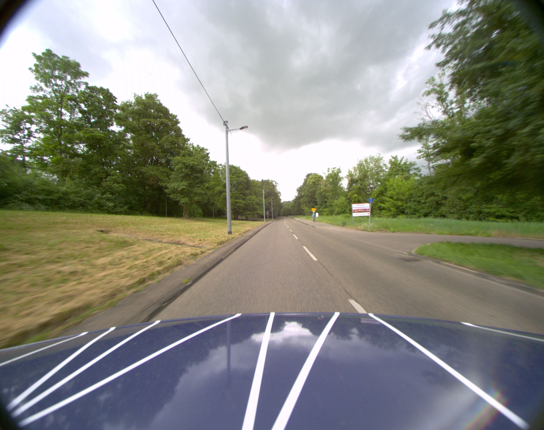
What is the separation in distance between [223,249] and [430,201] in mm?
34166

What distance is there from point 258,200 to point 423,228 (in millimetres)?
43183

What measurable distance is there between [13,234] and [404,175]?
5129 centimetres

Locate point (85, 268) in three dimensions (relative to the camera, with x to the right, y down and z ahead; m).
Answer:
(-4.78, 1.31, 4.86)

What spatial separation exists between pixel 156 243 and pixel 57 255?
13.5 ft

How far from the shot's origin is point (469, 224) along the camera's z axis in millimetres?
15585

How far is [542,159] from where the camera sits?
433cm

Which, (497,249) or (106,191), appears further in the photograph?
(106,191)

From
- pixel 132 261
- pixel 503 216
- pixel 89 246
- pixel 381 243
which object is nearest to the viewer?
pixel 132 261

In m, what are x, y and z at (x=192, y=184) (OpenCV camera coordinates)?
(-9.69, -3.96, 22.99)

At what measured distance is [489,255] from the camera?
620 centimetres

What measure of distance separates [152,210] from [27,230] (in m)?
24.2

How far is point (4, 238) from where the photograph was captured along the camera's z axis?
6.13 metres

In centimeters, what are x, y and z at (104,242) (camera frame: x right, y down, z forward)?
(-656, 98, 744)

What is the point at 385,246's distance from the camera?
892 cm

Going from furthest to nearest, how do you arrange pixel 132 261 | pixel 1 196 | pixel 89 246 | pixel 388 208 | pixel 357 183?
1. pixel 357 183
2. pixel 388 208
3. pixel 1 196
4. pixel 89 246
5. pixel 132 261

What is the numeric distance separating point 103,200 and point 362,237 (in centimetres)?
2531

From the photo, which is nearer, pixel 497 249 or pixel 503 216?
pixel 497 249

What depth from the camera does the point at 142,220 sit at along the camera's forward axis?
627 inches

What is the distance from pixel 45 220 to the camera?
9.45 metres

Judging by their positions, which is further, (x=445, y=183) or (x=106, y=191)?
(x=106, y=191)

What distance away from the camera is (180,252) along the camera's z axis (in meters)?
7.75

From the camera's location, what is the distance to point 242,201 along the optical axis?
50.7 m
